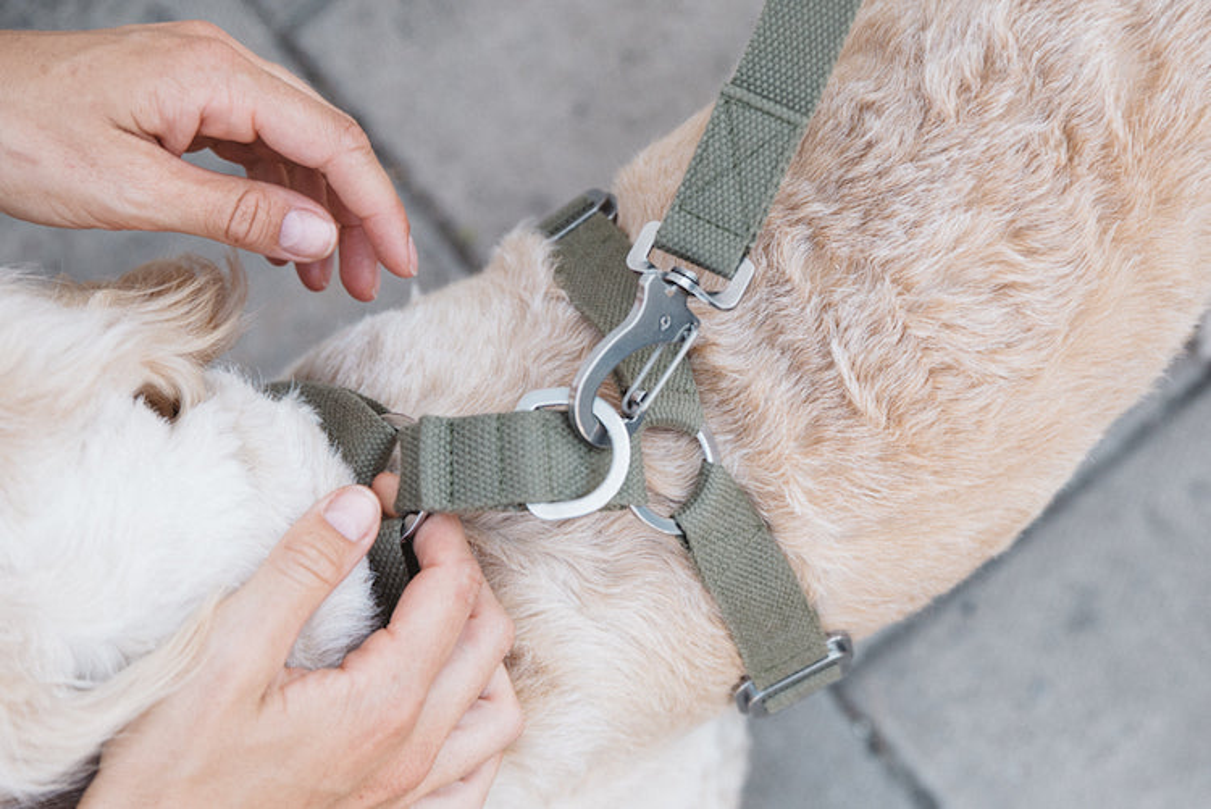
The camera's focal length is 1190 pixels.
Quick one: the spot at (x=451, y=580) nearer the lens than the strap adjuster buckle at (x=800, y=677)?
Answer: Yes
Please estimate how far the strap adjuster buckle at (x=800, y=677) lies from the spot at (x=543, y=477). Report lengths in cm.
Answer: Approx. 11.2 centimeters
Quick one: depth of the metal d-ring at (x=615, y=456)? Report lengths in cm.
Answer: Approx. 32.1 centimeters
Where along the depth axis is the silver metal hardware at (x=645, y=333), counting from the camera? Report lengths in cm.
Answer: Approx. 32.7 centimeters
